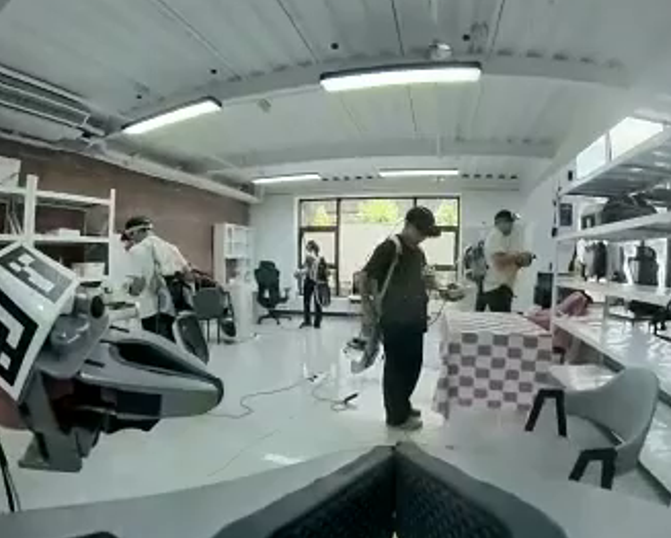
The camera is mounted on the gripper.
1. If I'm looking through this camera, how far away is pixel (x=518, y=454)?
about 0.91 metres
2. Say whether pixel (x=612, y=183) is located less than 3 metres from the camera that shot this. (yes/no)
yes
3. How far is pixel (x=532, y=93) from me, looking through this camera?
about 2.41 metres
